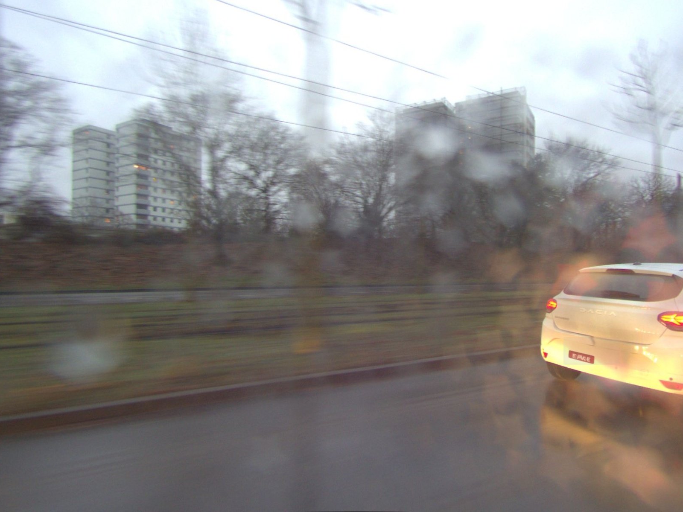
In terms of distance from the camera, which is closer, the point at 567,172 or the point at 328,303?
the point at 328,303

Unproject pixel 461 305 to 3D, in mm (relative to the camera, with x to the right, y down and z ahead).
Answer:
(3465, 1370, 11982)

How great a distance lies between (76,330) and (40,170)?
22598 millimetres

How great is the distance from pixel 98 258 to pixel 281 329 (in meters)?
19.4

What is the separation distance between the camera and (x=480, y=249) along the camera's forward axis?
137 feet

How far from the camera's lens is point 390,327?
8195 millimetres

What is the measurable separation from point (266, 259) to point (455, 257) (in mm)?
18399

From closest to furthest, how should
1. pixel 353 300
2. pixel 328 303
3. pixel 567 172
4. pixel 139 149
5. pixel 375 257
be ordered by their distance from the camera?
pixel 328 303 < pixel 353 300 < pixel 139 149 < pixel 567 172 < pixel 375 257

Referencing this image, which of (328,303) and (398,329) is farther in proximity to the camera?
(328,303)

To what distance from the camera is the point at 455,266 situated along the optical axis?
117 feet

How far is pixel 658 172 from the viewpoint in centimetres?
1100

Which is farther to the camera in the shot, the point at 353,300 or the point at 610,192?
the point at 610,192

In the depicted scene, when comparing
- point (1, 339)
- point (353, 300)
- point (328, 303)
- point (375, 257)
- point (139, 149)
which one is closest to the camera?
point (1, 339)

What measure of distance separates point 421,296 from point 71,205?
22.5 m

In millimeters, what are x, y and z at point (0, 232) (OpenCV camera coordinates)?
(-18168, -1214, 23283)

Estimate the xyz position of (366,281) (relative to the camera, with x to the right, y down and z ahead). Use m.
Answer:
(1.62, 1.61, 26.97)

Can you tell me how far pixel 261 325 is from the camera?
8.12 m

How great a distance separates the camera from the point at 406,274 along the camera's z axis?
3145 centimetres

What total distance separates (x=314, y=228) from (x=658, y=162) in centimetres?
1034

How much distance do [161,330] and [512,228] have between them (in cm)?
4627

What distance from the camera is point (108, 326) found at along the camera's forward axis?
7.80 metres

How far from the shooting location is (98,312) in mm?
9982

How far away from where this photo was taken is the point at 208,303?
12325mm
